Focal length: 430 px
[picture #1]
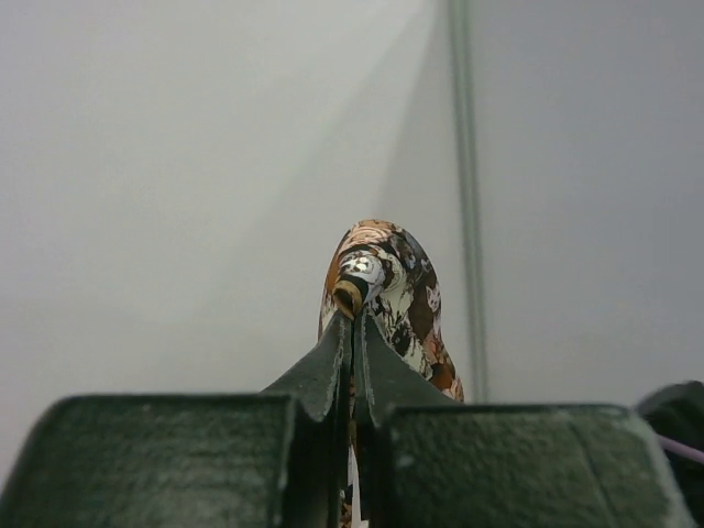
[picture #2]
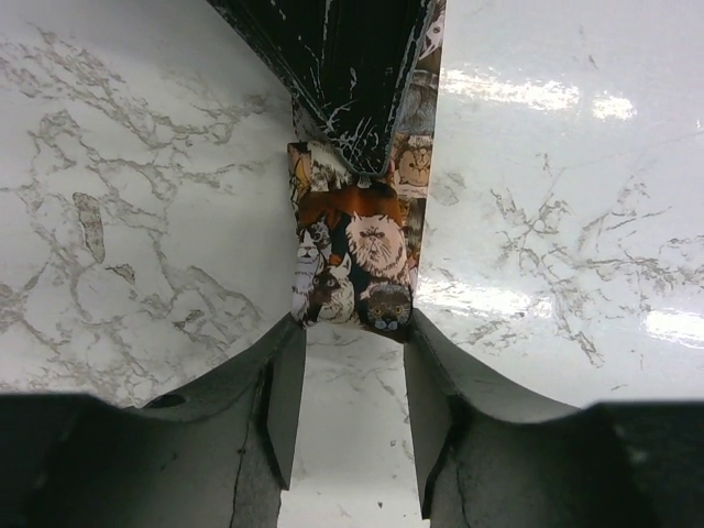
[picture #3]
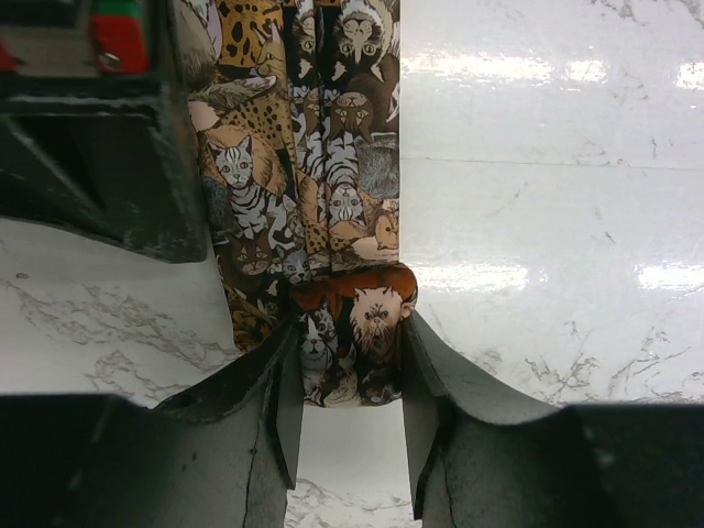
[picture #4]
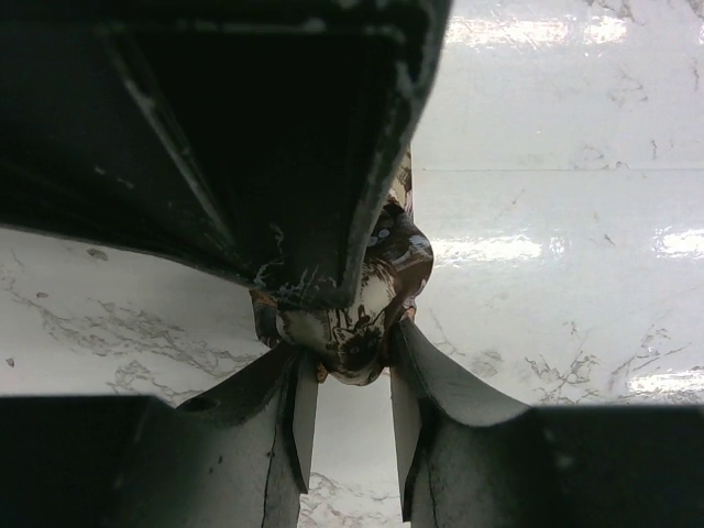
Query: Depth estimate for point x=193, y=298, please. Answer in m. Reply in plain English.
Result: Depth: 0.163 meters.
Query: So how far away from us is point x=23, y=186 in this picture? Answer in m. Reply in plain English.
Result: I'd estimate 0.056 meters.
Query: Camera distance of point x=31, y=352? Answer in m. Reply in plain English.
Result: Estimated at 0.166 meters.
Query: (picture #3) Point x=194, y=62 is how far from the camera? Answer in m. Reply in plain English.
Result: It's 0.121 meters away.
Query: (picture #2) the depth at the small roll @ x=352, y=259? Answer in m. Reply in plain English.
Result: I'd say 0.132 meters.
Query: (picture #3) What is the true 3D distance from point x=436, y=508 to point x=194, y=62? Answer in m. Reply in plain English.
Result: Somewhere around 0.127 meters.
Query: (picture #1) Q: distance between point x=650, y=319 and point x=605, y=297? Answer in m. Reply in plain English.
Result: They're about 0.069 meters apart.
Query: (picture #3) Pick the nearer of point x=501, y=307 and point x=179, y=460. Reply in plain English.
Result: That would be point x=179, y=460.
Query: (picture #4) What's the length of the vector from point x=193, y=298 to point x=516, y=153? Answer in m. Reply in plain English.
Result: About 0.130 meters apart.
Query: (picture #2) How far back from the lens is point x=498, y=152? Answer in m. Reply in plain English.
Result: It's 0.159 meters away.
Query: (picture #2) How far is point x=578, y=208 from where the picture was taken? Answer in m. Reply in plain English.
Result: About 0.164 meters.
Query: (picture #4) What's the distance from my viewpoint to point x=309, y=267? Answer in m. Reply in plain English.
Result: Its depth is about 0.081 meters.
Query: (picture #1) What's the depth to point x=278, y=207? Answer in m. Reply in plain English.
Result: Somewhere near 0.592 meters.
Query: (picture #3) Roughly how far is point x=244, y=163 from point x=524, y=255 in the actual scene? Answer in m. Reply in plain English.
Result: Best guess: 0.106 meters.
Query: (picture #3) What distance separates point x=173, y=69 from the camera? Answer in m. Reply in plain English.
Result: Roughly 0.069 meters.
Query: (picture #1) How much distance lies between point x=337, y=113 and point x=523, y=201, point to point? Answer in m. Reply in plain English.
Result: Roughly 0.358 meters in a straight line.
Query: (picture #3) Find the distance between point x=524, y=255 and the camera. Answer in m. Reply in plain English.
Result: That's 0.162 meters.
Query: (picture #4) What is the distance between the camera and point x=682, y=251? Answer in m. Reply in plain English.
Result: 0.167 meters from the camera.
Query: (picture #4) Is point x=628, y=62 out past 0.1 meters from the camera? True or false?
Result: true
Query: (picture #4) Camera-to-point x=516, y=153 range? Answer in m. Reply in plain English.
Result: Roughly 0.152 meters.
